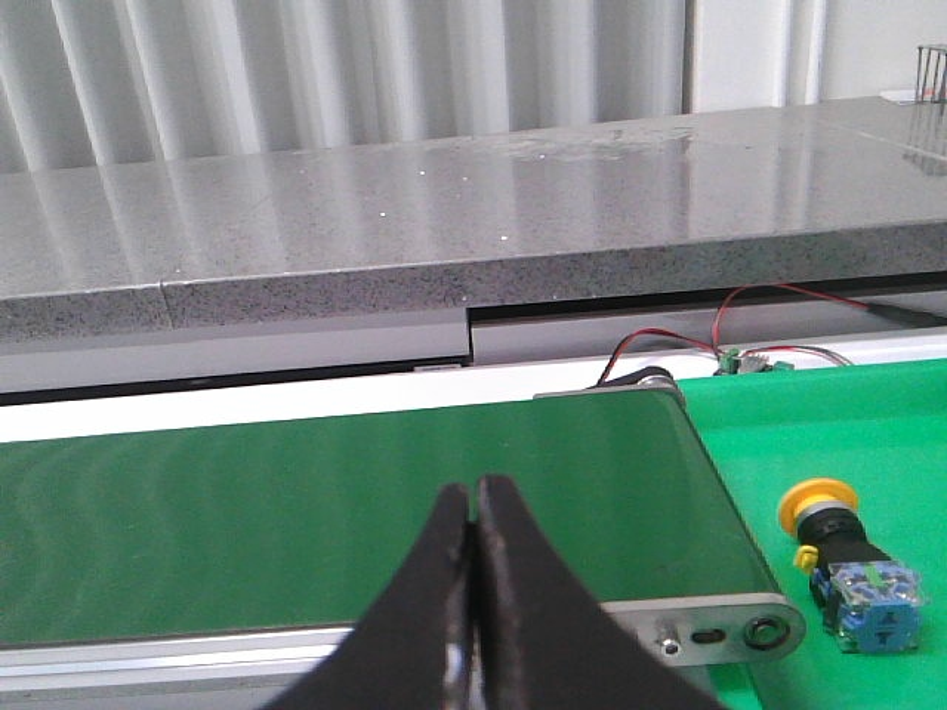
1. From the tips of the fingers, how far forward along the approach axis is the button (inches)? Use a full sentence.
For the fingertips to be even with the button, the arm must advance 6.7 inches.
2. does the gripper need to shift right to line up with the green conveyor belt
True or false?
false
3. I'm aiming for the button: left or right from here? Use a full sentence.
With the gripper as reference, the button sits to the right.
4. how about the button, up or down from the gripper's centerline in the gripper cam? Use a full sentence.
To point straight at the button, the robot's hand shifts in its camera picture down.
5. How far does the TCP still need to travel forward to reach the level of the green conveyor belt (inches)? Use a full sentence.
The forward offset of the green conveyor belt from the gripper's fingertips along the gripper's pointing direction is 7.2 inches.
